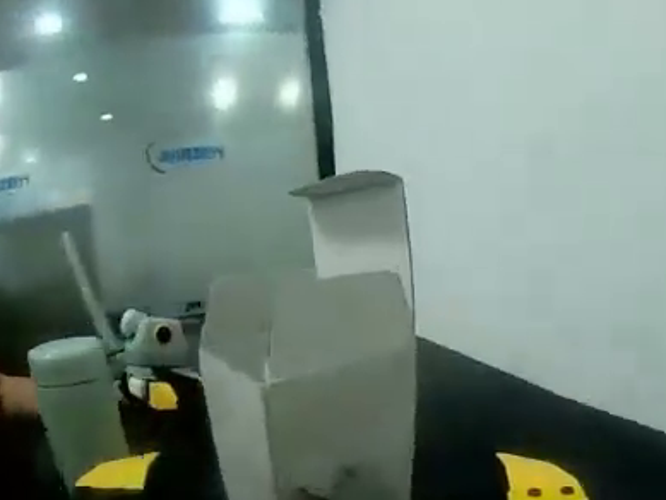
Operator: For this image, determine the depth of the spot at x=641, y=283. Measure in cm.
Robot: Approx. 30.1 centimetres
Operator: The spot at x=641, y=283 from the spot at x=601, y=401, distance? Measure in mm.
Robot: Approx. 163 millimetres
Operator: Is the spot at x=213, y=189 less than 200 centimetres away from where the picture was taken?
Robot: Yes
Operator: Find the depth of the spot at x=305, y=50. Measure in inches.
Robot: Approx. 44.4 inches
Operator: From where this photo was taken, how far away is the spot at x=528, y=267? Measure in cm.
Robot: Approx. 47.6 centimetres
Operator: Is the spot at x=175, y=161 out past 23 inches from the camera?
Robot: Yes
